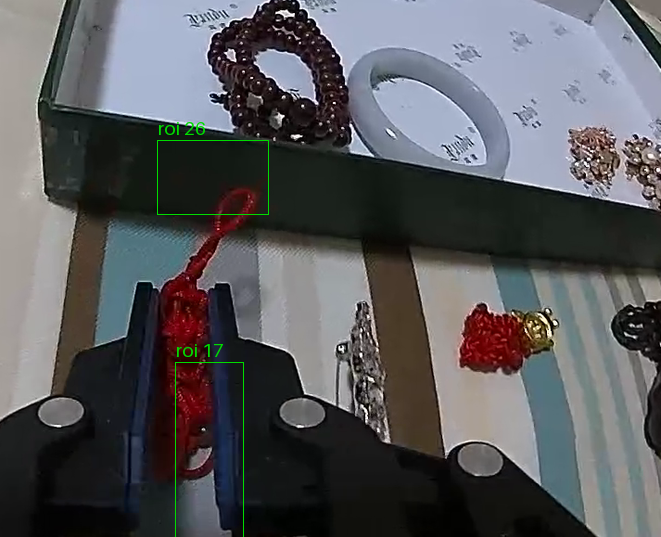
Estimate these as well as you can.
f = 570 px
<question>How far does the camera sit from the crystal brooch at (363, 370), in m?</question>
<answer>0.150</answer>
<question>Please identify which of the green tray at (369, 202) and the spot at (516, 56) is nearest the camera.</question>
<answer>green tray at (369, 202)</answer>
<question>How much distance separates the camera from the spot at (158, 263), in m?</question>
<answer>0.141</answer>
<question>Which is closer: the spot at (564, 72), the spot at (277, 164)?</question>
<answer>spot at (277, 164)</answer>
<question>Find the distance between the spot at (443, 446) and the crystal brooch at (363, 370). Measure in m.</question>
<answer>0.031</answer>
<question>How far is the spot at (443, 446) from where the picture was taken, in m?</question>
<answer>0.148</answer>
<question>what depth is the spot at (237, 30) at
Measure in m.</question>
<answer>0.189</answer>
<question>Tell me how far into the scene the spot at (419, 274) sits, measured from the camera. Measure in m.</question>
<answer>0.174</answer>
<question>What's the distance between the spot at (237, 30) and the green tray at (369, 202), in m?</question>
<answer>0.087</answer>
